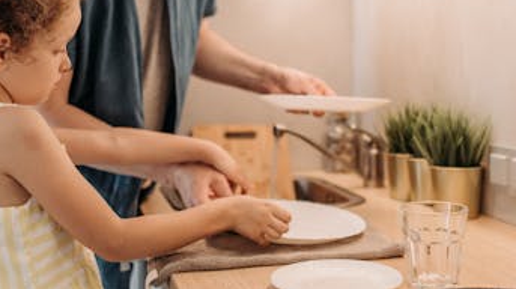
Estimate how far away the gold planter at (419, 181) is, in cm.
138.8
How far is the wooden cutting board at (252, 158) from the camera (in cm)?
186.9
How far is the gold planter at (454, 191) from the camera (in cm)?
132.8
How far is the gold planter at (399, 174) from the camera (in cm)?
148.7
